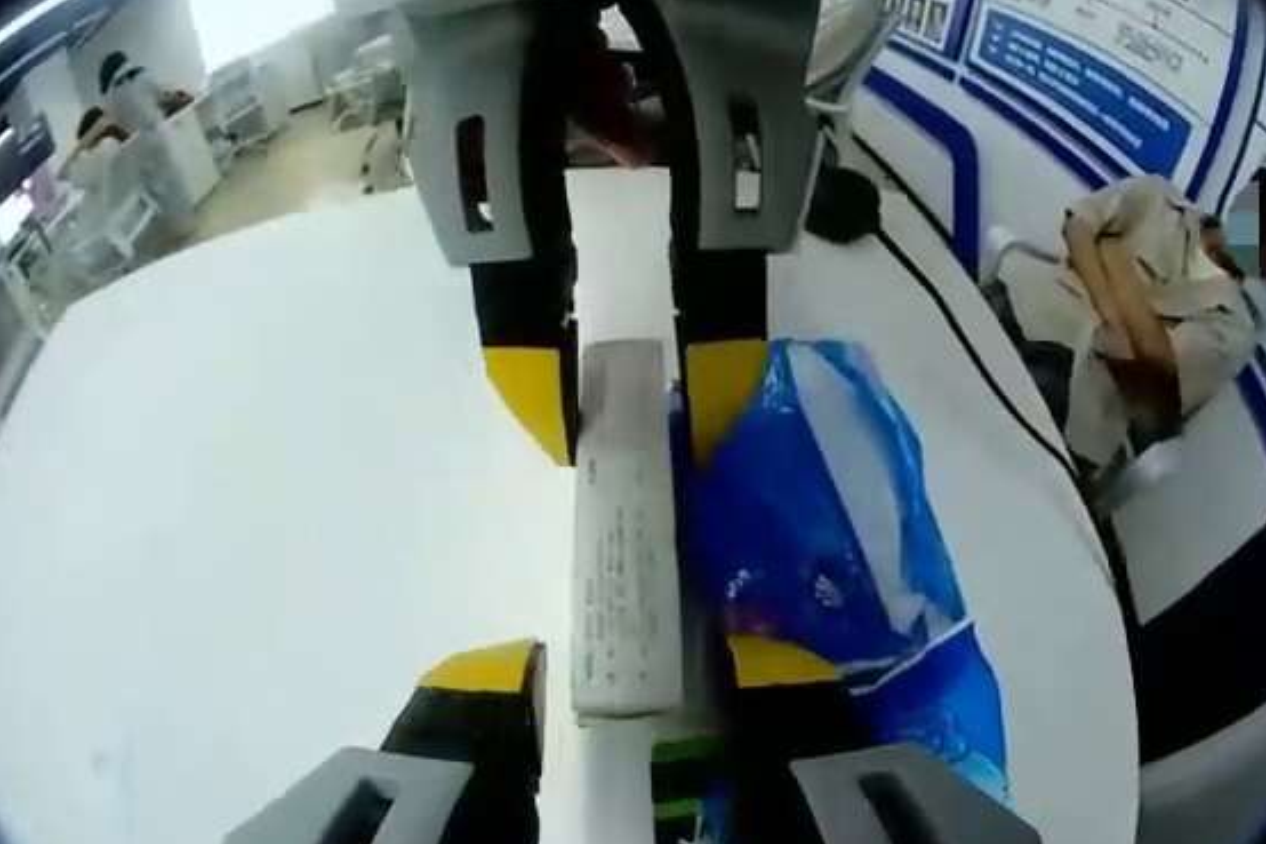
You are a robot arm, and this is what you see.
[INFO] the narrow white printed panel located at x=627, y=536 width (real): 26 mm
[INFO] distance camera to the white worktop located at x=227, y=524: 179 mm
[INFO] the blue plastic pack located at x=844, y=547 distance from the narrow white printed panel located at x=627, y=536: 65 mm
